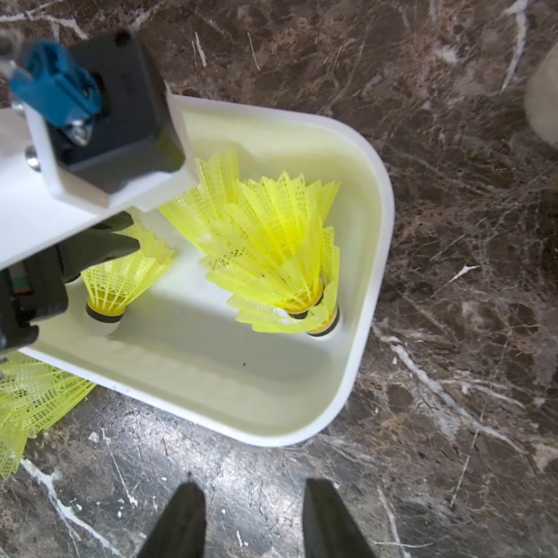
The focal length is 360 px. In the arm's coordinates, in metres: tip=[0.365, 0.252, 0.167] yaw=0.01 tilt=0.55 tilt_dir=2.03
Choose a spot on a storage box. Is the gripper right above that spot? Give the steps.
Storage box: at (385, 228)
Where the gripper would land: (312, 385)
Error right in the image ≈ 0.041 m
Error up in the image ≈ 0.084 m
Image right, in the arm's axes = (cos(yaw), sin(yaw)) = (cos(0.01), sin(0.01)) = (1.000, 0.010)
Image up, in the arm's axes = (-sin(yaw), cos(yaw)) = (-0.010, 1.000)
Move = error right × image right + error up × image up = 0.041 × (1.000, 0.010) + 0.084 × (-0.010, 1.000) = (0.040, 0.084) m
Target = tip + move = (0.365, 0.252) + (0.040, 0.084) = (0.405, 0.336) m
Distance to move = √(0.040² + 0.084²) = 0.093 m
Lined up (within 0.02 m)? 0.093 ≥ 0.02, so no
